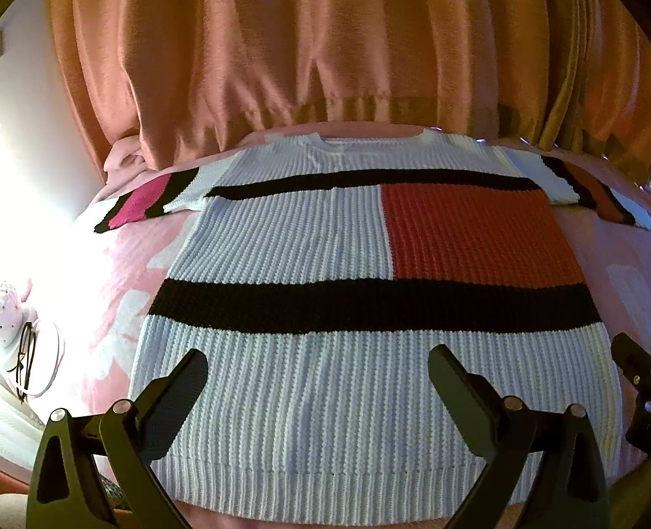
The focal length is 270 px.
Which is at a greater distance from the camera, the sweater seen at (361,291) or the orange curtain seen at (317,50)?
It would be the orange curtain.
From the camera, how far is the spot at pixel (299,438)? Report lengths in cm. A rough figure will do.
Maybe 15 cm.
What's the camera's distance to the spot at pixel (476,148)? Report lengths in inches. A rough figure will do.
About 16 in.
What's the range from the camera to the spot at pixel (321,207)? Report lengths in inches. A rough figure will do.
Estimated at 12 in.
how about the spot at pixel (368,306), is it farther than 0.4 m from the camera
No
